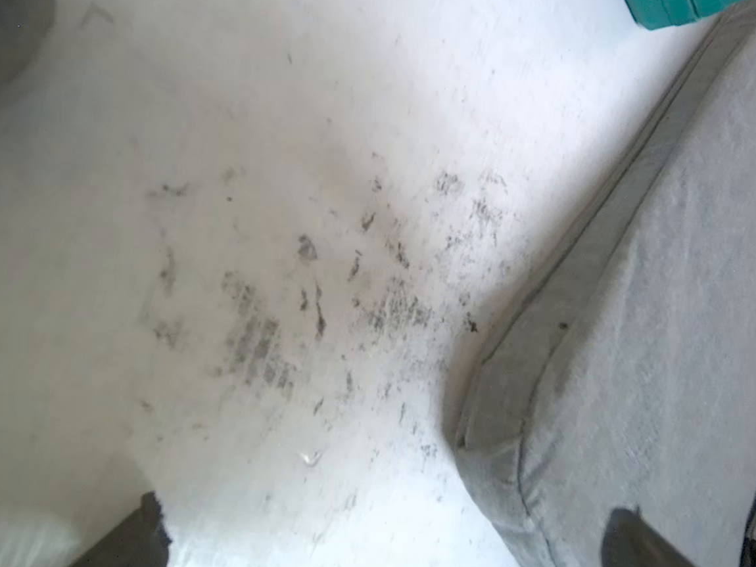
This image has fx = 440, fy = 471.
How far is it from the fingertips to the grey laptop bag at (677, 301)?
17.4 centimeters

